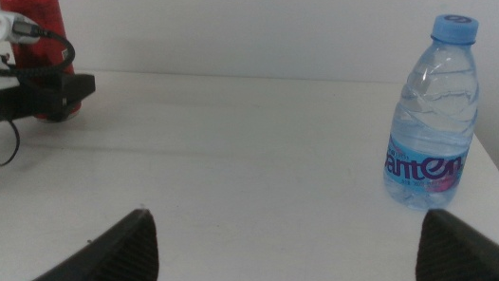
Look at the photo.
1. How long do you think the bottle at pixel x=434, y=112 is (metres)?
0.165
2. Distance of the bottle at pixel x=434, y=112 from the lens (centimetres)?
34.5
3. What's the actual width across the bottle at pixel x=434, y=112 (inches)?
2.4
